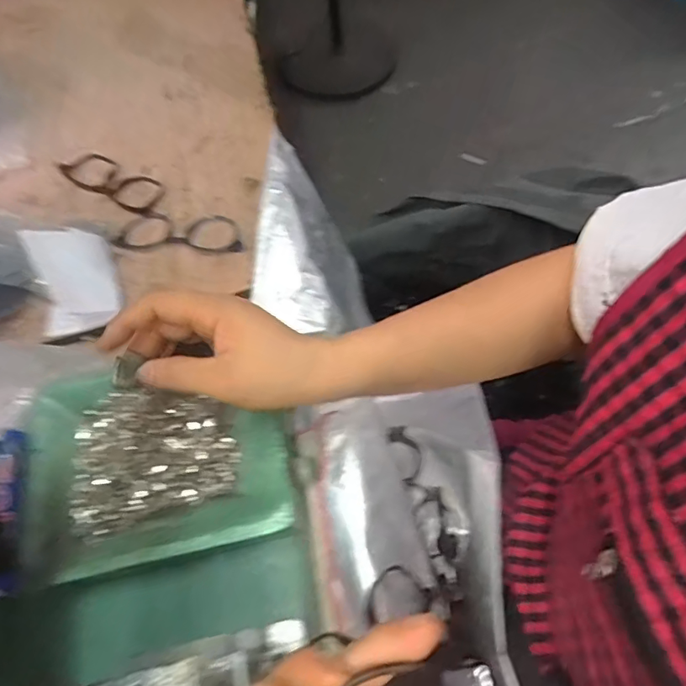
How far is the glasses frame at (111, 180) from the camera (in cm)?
68.1
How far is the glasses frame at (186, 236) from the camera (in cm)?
60.4
